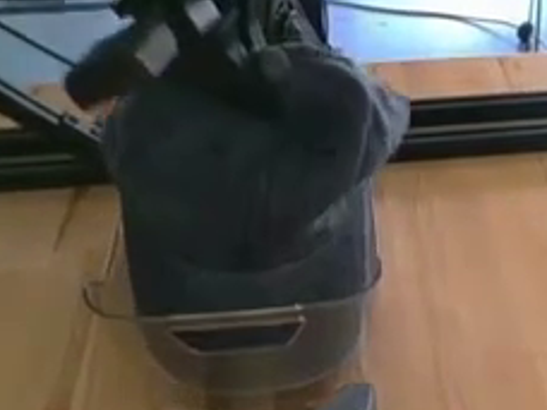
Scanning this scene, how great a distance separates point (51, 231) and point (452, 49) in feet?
7.396

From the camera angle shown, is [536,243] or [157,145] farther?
[536,243]

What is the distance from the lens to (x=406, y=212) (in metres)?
0.654

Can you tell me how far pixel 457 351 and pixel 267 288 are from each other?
0.492 ft

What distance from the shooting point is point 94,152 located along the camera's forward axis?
2.348 ft

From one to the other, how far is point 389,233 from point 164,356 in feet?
0.765

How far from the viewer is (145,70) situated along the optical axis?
39.1cm

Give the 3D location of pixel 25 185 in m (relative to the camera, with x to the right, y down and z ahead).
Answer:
(-0.213, -0.014, 0.740)

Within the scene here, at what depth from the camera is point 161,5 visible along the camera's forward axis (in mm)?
402

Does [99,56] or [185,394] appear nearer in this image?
[99,56]

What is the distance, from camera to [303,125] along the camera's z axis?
0.435 m

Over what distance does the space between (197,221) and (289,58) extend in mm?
109

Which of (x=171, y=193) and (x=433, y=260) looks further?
(x=433, y=260)

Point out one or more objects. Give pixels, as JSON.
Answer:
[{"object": "clear bin", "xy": [231, 327]}]

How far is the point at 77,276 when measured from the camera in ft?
2.090

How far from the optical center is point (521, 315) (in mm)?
544

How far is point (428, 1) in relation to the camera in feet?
9.883

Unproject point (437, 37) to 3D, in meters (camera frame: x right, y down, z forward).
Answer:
(0.592, -0.600, 2.785)
